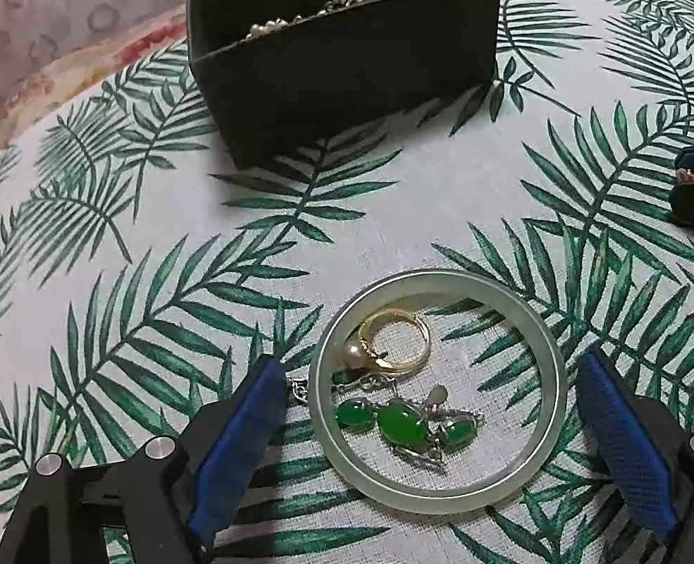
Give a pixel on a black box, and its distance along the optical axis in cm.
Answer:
(356,60), 15.3 cm

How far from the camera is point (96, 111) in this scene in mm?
243

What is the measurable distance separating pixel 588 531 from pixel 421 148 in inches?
5.92

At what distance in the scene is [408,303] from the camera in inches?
5.25

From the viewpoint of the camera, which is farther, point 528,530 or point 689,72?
point 689,72

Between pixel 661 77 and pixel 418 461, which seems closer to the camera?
pixel 418 461

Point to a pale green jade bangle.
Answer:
[543,458]

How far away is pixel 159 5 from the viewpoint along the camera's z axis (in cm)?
155.3

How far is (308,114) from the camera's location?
0.17 metres

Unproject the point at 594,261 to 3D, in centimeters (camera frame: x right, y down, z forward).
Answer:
(8.3, -0.6, 12.9)

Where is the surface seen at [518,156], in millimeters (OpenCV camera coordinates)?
(67, -50, 158)

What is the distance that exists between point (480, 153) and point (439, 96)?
0.134 ft

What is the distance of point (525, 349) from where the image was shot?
0.393 feet

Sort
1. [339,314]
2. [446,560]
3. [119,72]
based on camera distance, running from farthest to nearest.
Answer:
[119,72]
[339,314]
[446,560]

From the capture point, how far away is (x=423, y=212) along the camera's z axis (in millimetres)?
152

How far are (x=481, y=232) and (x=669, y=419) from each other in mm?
89

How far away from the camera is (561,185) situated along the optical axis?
0.482 ft

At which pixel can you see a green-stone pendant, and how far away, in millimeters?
[402,424], 112 millimeters

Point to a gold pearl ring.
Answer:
[395, 342]

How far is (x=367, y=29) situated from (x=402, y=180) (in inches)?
2.37

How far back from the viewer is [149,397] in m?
0.14
